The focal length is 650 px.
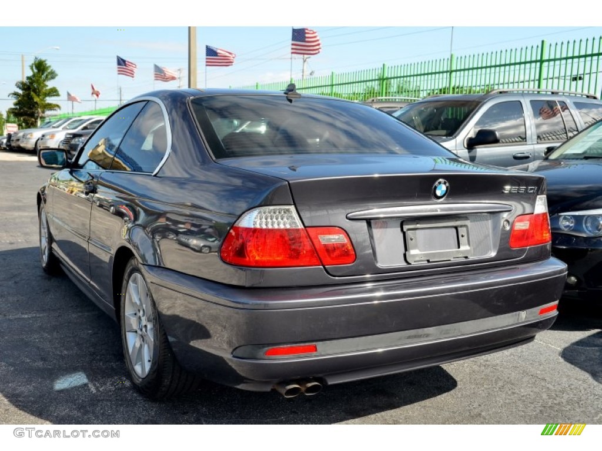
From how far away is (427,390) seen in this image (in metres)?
3.37

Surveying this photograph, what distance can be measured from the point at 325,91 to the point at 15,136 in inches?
579

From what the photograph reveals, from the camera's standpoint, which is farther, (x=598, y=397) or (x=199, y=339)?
(x=598, y=397)

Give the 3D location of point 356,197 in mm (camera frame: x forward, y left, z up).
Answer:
(2605, -223, 112)

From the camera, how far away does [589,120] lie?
28.7ft

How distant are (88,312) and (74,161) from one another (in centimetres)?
117

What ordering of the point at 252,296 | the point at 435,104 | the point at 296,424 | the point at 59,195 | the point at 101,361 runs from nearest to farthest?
the point at 252,296 < the point at 296,424 < the point at 101,361 < the point at 59,195 < the point at 435,104

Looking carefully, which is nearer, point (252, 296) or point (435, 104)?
point (252, 296)

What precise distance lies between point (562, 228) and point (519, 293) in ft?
5.27

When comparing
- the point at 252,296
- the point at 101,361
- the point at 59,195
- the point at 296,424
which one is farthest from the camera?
the point at 59,195

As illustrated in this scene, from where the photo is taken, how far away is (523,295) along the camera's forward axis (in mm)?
2953

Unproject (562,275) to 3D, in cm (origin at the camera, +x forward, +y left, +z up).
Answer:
(315, -127, -24)

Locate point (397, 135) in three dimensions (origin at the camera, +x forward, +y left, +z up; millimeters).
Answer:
(3744, -555, 517)

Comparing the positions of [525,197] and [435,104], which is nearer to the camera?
[525,197]

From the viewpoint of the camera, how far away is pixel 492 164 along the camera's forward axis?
768 cm

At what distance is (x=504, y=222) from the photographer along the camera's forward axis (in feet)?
9.78

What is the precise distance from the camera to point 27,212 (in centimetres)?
978

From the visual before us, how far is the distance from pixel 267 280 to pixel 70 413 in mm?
1274

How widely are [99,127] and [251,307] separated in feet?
9.46

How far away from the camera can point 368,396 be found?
328 centimetres

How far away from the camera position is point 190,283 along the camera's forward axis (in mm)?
2719

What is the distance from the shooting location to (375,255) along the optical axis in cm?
263

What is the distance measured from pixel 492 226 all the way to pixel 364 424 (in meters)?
1.07
